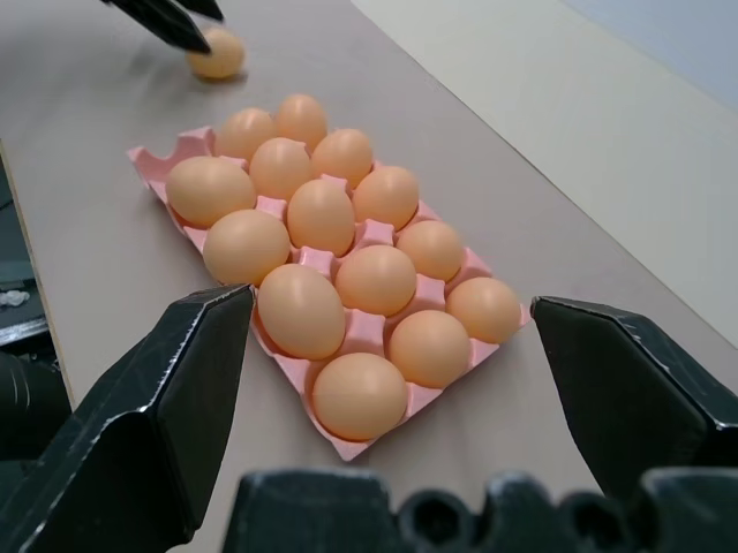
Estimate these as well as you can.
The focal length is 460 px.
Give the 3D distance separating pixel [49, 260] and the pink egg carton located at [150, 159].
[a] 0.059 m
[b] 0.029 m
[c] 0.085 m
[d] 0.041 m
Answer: c
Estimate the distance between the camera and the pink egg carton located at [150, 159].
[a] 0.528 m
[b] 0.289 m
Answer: b
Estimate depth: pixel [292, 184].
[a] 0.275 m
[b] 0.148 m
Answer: a
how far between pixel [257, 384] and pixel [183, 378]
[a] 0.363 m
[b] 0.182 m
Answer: b
